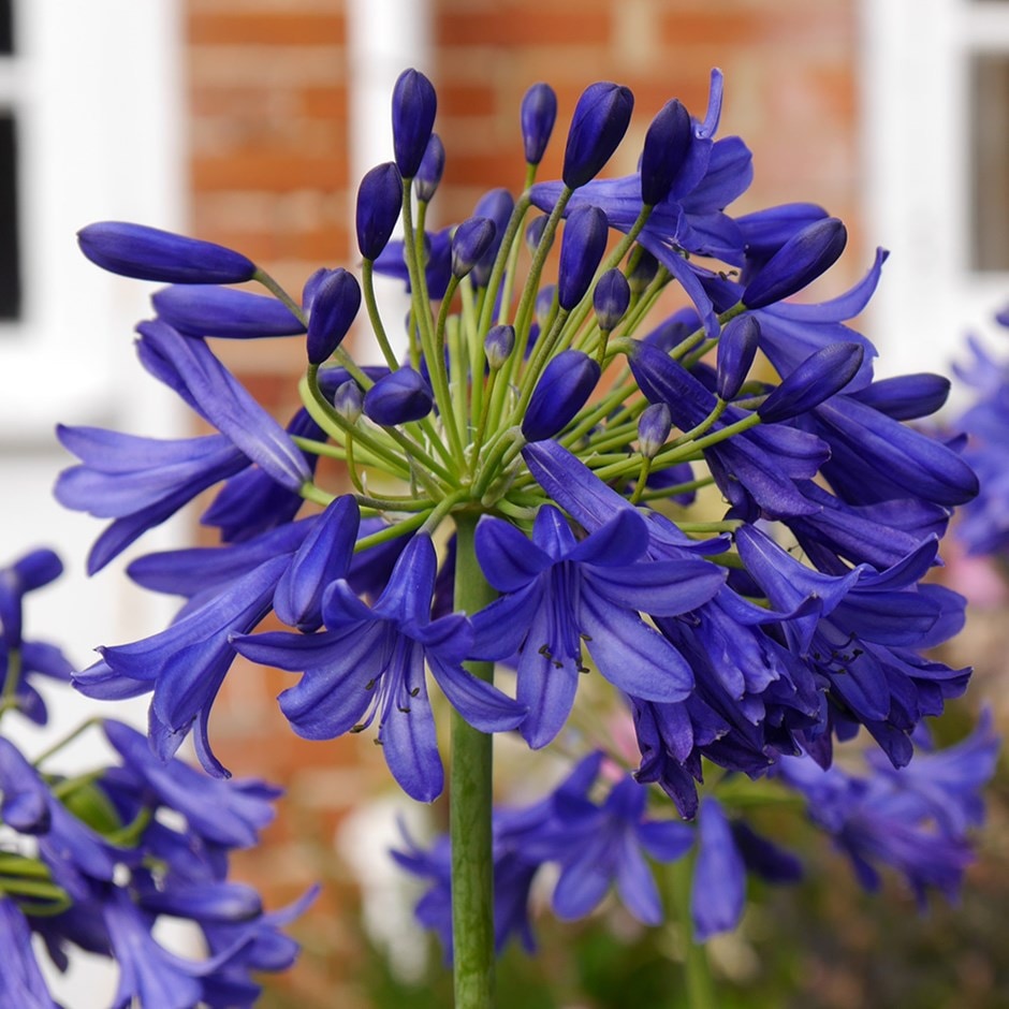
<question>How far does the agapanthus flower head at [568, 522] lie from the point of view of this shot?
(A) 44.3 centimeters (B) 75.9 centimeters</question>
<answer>(A) 44.3 centimeters</answer>
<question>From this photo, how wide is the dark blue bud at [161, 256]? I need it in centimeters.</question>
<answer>0.9 centimeters</answer>
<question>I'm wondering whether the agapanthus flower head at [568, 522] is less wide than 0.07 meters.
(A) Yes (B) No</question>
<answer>(B) No</answer>
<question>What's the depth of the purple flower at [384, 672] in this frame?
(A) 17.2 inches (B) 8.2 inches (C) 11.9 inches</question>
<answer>(A) 17.2 inches</answer>
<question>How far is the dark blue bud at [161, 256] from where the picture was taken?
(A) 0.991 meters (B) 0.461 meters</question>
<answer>(B) 0.461 meters</answer>
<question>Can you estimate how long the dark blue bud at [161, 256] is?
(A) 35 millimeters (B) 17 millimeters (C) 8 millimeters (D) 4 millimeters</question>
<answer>(A) 35 millimeters</answer>
